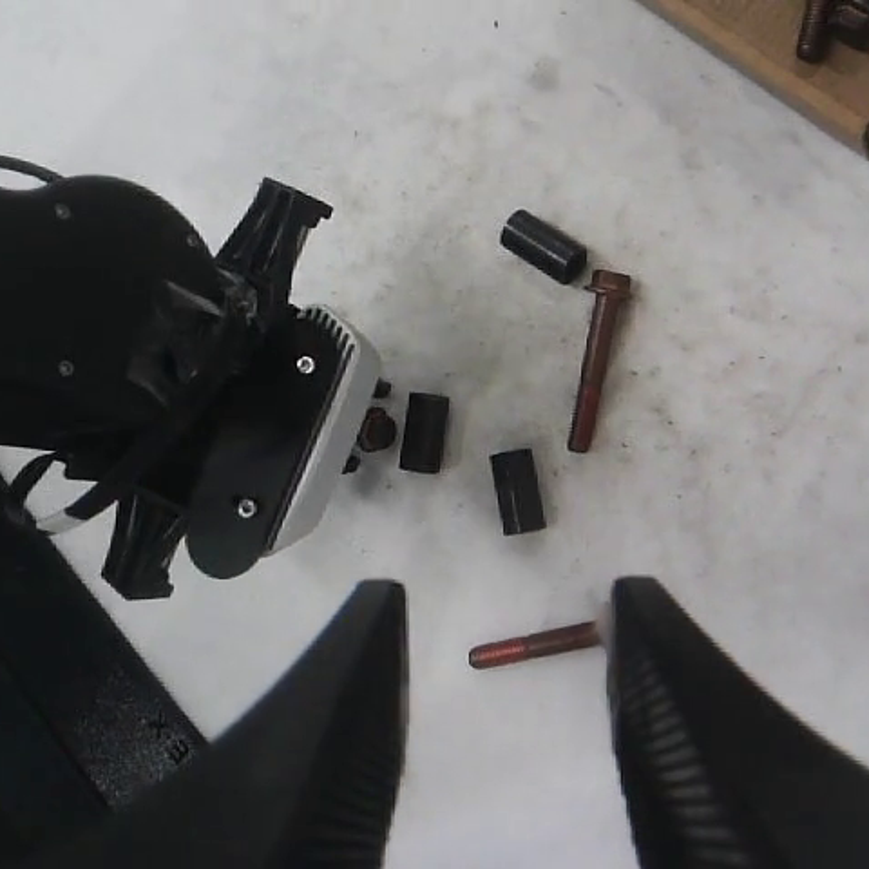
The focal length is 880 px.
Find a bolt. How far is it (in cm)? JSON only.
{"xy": [611, 285], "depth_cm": 34.5}
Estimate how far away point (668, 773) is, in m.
0.088
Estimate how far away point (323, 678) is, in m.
0.088
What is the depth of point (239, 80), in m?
0.438
